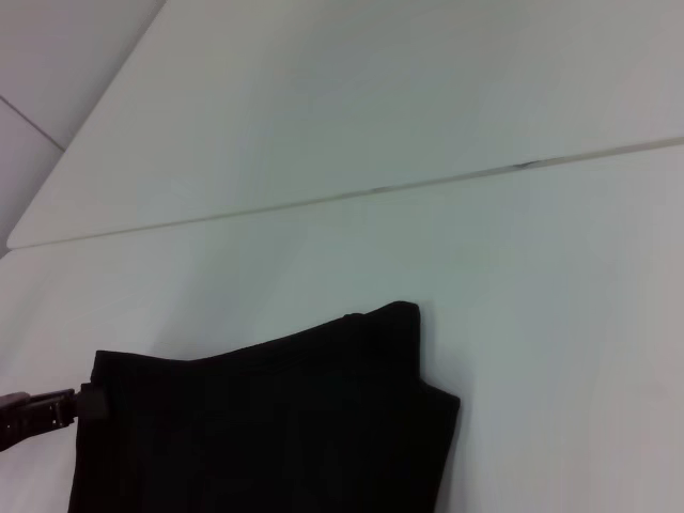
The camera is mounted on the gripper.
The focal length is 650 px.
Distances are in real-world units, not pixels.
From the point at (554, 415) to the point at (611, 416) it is 2.5 centimeters.
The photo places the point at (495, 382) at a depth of 32.6 centimeters.
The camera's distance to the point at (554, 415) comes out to 30.0 centimeters.
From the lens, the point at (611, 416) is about 28.5 centimeters away.
